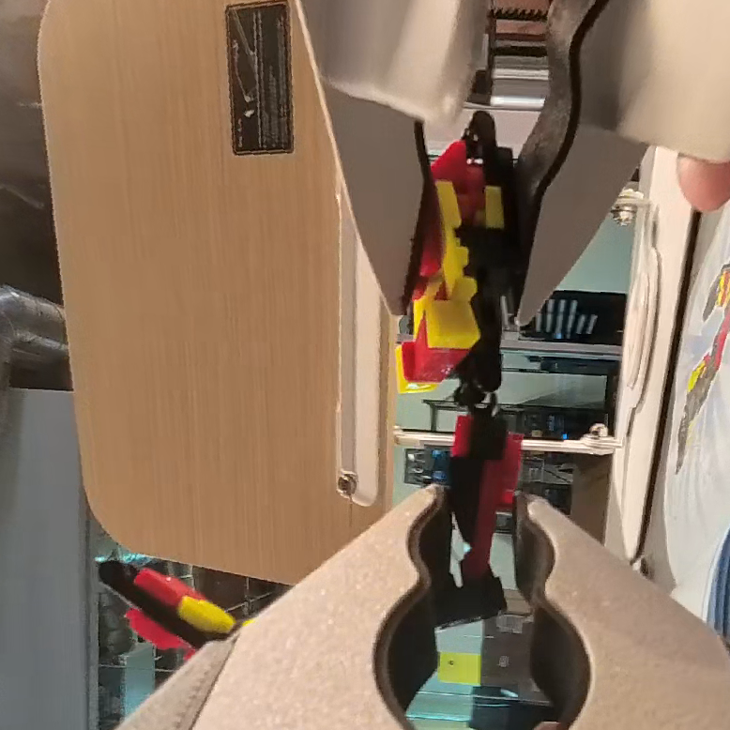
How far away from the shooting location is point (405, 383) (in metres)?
0.17

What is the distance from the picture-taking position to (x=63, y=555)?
302.7cm

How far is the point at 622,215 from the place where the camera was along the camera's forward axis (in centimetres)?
51.9

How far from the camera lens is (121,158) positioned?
0.53 m

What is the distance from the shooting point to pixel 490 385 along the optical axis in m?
0.14

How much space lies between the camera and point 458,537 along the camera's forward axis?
0.450 ft
